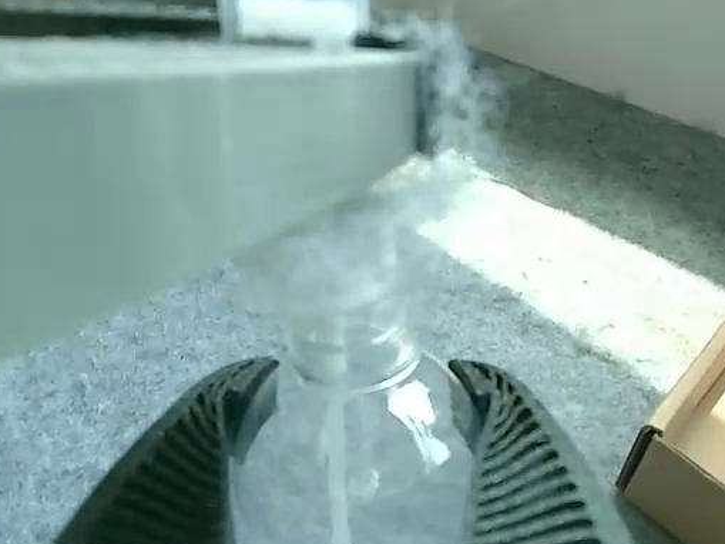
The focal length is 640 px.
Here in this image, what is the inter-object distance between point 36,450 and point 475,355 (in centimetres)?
18.4

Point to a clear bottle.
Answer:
(343,453)

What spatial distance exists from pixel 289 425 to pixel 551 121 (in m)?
0.374

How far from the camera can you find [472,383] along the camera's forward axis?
115 mm

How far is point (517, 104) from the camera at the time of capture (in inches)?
17.72

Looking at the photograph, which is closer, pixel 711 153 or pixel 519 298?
pixel 519 298

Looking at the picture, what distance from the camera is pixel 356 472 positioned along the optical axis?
0.110 metres

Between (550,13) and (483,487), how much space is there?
443 mm

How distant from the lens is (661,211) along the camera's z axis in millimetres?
360

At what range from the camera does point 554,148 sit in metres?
0.408

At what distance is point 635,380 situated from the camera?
277 mm

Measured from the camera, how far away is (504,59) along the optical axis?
1.647 feet

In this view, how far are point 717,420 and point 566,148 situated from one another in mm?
204

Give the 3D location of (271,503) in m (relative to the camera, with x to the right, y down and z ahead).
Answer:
(-0.015, 0.038, 0.107)

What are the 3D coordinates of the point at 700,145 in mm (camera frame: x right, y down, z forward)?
(219, -82, 407)

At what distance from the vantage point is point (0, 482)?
0.253 metres

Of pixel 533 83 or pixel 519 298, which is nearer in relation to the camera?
pixel 519 298

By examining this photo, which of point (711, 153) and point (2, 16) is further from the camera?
point (711, 153)
